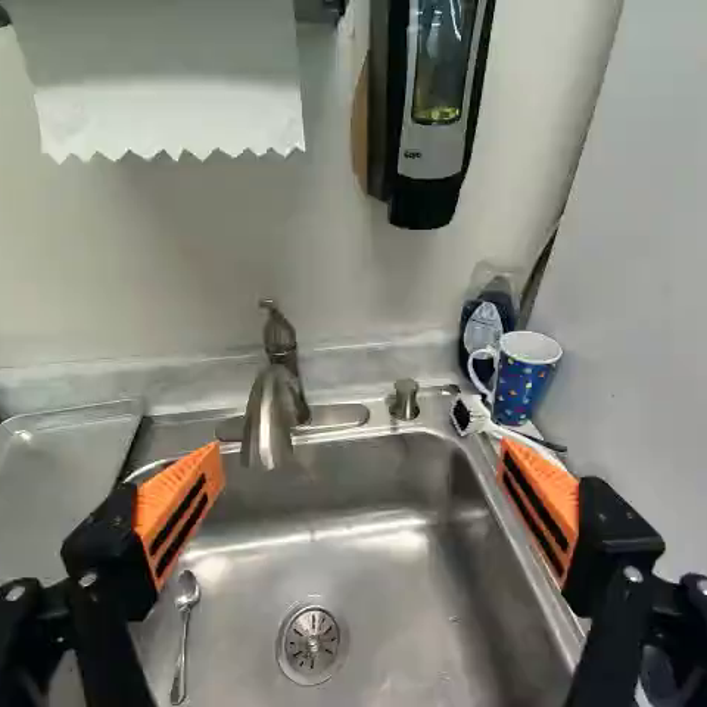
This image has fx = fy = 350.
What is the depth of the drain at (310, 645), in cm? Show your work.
Actual size ≈ 9.6 cm
Opposite edges: (277, 645), (339, 645)
Size in pixels = 339 − 277 = 62 px
Depth = focal length × actual size / size in pixels = 350 × 9.6 / 62 = 54.2 cm
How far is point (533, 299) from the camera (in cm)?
60.1
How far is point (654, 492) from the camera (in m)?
0.396
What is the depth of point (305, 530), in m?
0.653
